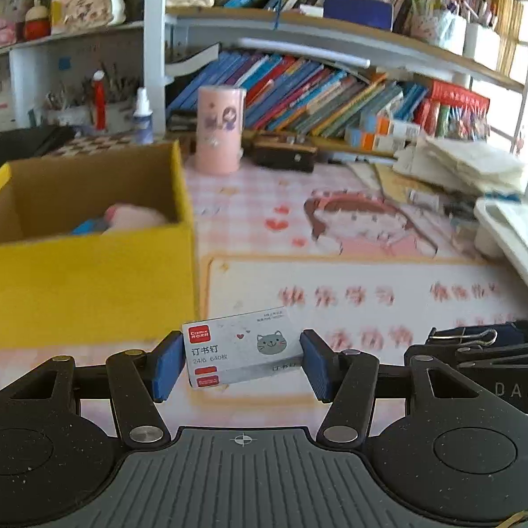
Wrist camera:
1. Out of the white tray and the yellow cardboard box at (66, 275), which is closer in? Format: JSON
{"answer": "yellow cardboard box"}
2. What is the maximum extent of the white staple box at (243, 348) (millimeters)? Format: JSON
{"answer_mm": 50}
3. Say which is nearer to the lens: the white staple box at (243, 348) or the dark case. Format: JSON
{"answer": "white staple box"}
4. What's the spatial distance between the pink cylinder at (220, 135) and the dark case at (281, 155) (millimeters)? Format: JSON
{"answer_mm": 135}
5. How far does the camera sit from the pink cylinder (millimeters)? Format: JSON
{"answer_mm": 562}
